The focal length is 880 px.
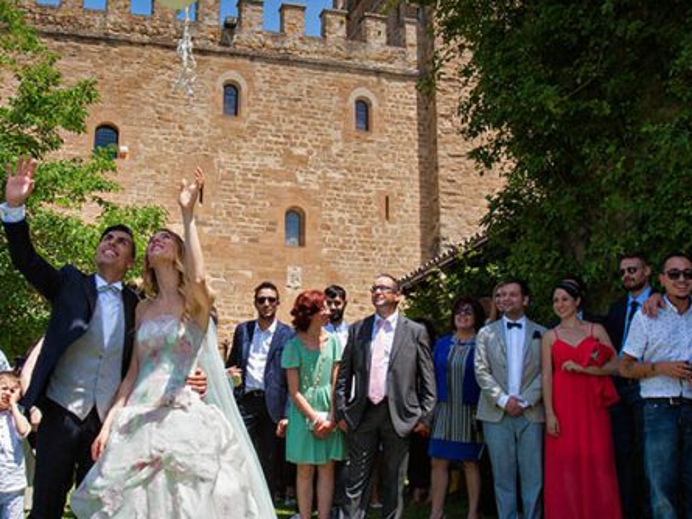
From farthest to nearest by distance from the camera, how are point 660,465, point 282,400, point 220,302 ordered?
1. point 220,302
2. point 282,400
3. point 660,465

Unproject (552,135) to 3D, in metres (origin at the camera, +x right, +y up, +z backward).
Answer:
(2.04, 1.24, -8.92)

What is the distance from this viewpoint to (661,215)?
7.44 m

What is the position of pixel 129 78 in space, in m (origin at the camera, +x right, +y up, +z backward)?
(-6.17, 5.16, -24.30)

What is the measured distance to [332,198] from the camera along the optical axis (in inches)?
1035

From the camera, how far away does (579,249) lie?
8.89 m

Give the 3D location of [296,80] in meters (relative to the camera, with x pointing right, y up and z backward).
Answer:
(-1.53, 5.38, -25.96)

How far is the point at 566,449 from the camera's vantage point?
6710 millimetres

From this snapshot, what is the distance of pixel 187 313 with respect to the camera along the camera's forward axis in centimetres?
439

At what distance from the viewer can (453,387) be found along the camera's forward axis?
306 inches

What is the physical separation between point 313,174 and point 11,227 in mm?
22103

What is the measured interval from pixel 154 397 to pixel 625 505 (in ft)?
15.1

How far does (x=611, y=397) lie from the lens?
6.76m

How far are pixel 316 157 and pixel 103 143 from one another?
6.31 meters

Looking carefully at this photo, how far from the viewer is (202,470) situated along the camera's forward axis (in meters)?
4.00

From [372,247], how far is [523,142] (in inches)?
682

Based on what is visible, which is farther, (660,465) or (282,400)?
(282,400)

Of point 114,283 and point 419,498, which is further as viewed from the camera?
point 419,498

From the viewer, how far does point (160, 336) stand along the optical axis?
4.32 m

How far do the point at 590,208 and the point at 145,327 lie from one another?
5.60 meters

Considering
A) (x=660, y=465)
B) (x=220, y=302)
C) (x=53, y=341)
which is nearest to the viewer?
(x=53, y=341)

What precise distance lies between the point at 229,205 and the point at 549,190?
16.9 metres

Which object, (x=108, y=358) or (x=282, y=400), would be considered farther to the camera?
(x=282, y=400)
